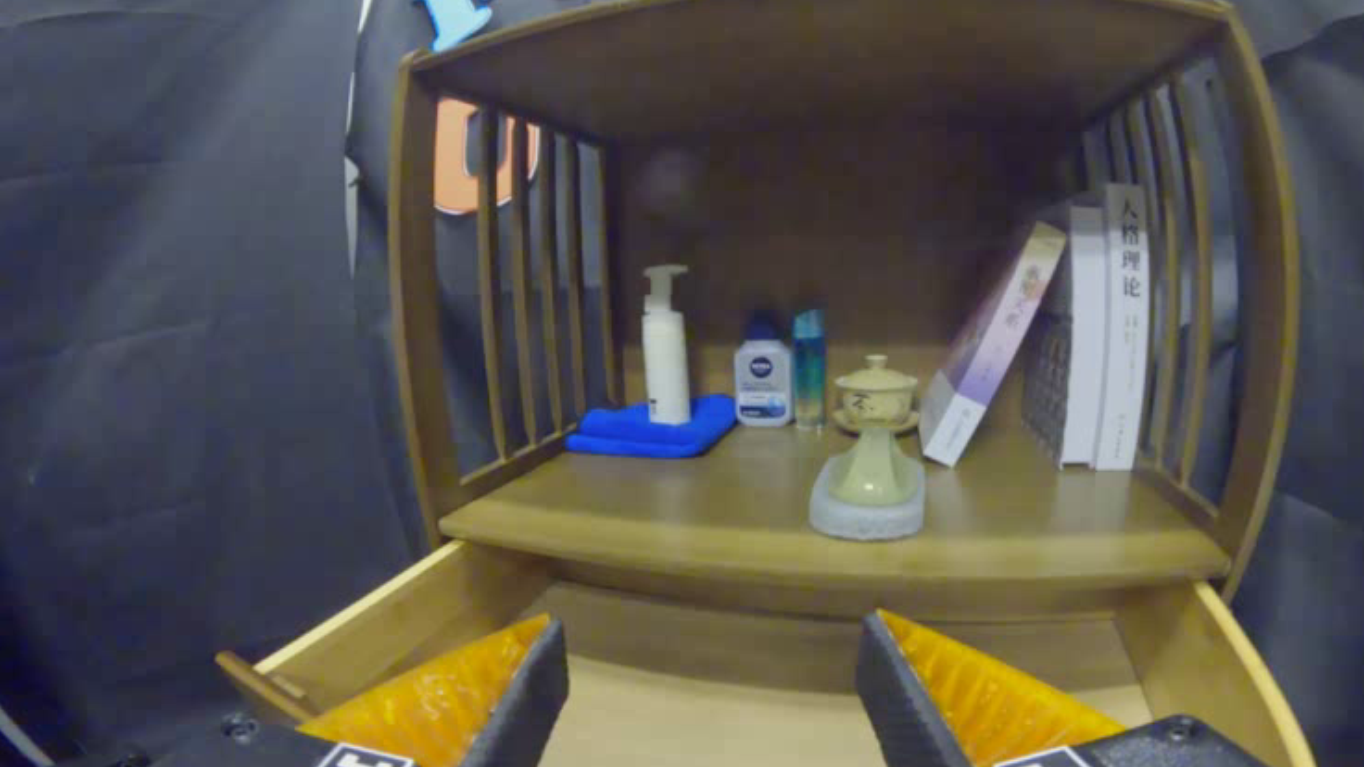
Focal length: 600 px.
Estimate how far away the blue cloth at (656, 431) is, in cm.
59.6
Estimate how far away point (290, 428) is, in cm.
89.7
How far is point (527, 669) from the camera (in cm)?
11.3
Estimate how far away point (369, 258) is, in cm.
102.4
